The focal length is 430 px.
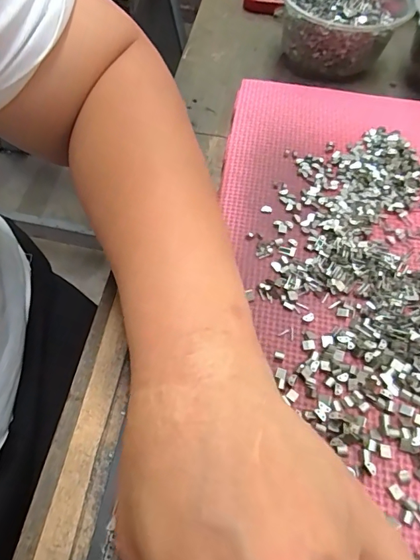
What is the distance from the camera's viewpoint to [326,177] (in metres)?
0.324

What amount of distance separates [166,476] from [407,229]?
241mm

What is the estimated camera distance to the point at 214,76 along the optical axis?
418 mm

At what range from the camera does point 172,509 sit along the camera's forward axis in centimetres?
13.9

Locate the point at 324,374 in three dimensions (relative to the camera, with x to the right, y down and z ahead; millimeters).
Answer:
(62, 51, 246)

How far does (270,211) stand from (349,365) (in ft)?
0.380

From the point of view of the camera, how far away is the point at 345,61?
39.0 centimetres

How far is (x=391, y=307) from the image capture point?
270 mm

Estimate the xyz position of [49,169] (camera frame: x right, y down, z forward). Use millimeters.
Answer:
(-470, -321, 1203)

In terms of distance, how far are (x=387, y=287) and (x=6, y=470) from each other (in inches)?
11.82

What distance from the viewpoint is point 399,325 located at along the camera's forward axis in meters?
0.262

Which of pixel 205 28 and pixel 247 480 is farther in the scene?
pixel 205 28

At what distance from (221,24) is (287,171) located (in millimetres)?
244

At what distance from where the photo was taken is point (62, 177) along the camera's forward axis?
1.188 m

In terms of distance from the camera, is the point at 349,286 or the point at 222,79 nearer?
the point at 349,286

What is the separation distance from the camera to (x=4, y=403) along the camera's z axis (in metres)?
0.299

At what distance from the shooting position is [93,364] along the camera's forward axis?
25.0 centimetres

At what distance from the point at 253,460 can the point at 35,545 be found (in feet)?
0.426

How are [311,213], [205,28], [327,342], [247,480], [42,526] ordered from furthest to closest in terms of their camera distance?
[205,28] > [311,213] > [327,342] > [42,526] > [247,480]

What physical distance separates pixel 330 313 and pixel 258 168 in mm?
125

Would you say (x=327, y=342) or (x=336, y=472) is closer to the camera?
(x=336, y=472)

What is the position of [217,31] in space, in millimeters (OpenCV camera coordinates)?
(6, -265, 459)

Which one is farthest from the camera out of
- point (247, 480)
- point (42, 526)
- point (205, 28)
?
point (205, 28)
